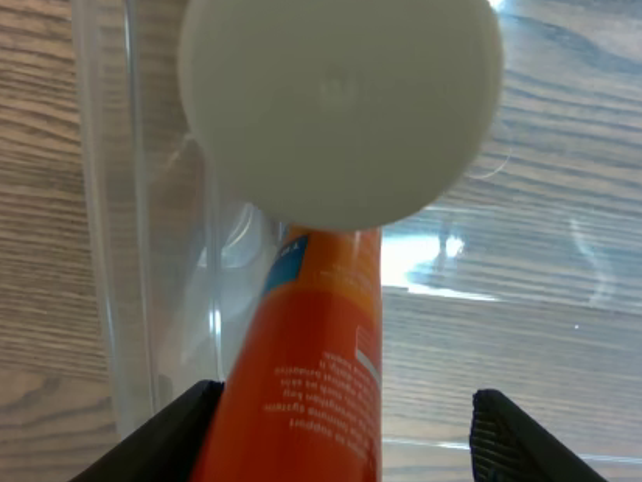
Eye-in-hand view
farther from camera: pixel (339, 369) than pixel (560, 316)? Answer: No.
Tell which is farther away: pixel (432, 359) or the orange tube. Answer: Pixel (432, 359).
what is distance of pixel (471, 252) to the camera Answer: Approx. 17.5 centimetres.
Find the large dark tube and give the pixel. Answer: I don't see a large dark tube.
